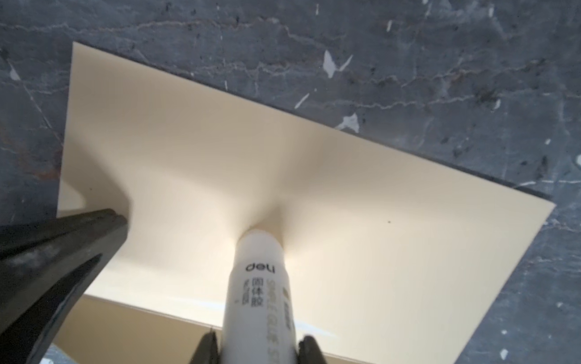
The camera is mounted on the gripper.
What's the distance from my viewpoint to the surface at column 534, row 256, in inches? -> 6.5 inches
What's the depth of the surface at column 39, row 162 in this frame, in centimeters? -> 12.1 centimeters
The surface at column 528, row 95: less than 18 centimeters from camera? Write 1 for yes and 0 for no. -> 1
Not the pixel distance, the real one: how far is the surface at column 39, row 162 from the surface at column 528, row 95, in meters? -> 0.213 meters
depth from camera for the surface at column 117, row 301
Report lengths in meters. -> 0.146 meters
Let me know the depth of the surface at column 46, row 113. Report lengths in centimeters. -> 11.6 centimeters
